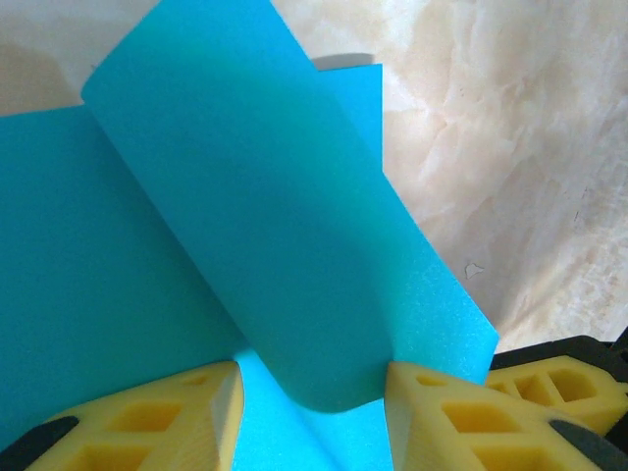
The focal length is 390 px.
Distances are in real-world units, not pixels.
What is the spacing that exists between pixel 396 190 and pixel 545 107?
93 millimetres

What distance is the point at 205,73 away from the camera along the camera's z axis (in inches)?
2.40

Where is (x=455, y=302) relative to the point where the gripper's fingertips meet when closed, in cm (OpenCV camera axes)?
(3.5, -1.9, 0.0)

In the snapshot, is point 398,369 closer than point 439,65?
Yes

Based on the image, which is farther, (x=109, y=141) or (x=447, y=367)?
(x=447, y=367)

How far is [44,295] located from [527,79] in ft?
0.530

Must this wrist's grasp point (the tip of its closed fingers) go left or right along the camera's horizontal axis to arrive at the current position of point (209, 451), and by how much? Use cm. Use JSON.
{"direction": "left", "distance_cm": 1.9}

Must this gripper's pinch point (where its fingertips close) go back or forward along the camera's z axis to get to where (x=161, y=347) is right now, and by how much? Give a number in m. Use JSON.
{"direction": "back", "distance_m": 0.018}

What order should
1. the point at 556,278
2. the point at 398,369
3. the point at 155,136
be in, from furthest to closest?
the point at 556,278
the point at 398,369
the point at 155,136

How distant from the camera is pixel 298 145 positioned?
2.76 inches

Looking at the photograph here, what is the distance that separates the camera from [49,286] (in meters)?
0.062

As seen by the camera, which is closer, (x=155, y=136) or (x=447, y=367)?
(x=155, y=136)

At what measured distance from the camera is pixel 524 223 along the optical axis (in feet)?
0.584

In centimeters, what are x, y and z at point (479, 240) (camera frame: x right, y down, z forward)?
(6.9, 0.1, 15.4)

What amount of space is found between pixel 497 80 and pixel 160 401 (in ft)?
0.447

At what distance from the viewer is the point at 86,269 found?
0.211 feet

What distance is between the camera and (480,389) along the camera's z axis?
0.075m

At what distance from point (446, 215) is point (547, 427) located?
81 mm

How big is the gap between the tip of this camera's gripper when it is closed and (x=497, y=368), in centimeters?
7.4

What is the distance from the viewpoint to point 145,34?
56mm

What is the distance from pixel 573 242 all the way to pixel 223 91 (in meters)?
0.249

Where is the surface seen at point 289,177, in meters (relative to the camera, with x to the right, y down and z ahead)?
(-0.003, -0.011, 0.071)

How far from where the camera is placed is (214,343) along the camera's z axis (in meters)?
0.082

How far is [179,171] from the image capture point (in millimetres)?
63

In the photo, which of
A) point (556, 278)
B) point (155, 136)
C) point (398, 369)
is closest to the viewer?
point (155, 136)

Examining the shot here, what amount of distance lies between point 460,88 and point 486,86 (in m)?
0.015

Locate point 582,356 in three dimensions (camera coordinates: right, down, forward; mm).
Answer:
(91, 39, 126)
